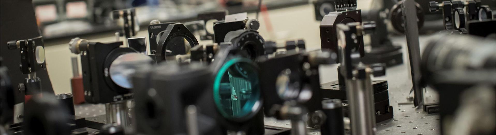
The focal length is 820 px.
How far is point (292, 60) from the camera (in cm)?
68.1
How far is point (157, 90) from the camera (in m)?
0.632
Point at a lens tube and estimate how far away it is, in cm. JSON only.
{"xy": [237, 89], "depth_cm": 71.3}
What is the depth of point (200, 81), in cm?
63.6
